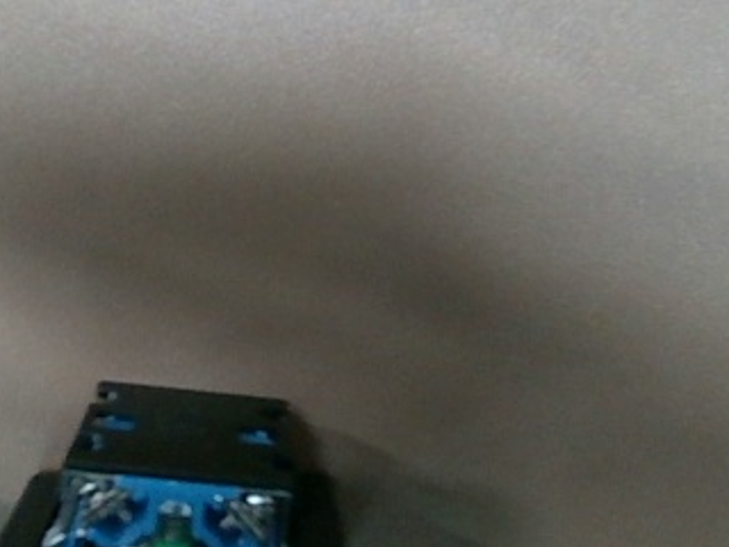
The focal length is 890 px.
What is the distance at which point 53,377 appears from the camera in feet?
0.480

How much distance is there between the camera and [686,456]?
16.4 centimetres

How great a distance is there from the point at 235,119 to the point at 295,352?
41 mm

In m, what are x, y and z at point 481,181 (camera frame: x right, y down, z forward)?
(0.018, -0.015, 0.141)

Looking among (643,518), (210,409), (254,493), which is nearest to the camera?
(254,493)

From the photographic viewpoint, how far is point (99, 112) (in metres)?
0.131

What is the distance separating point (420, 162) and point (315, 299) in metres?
0.028

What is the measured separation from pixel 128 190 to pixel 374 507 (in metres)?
0.071

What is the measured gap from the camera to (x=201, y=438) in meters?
0.134

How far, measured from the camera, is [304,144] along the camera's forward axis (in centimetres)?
13.6

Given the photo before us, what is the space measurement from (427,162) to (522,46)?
22 mm

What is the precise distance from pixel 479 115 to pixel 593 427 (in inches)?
2.32

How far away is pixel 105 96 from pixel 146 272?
0.029m

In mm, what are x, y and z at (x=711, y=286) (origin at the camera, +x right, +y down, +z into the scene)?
(55, 2, 152)

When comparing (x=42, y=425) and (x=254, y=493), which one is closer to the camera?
(x=254, y=493)

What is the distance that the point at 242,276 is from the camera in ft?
0.470

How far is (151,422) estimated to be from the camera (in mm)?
136

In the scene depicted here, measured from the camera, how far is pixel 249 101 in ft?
0.435

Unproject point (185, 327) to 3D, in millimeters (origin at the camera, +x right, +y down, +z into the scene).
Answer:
(-30, 9, 145)

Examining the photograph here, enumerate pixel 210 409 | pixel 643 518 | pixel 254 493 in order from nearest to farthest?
pixel 254 493 < pixel 210 409 < pixel 643 518

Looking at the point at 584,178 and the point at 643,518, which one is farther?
the point at 643,518

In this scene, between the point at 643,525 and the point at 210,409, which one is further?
the point at 643,525

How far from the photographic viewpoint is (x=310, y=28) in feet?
0.426
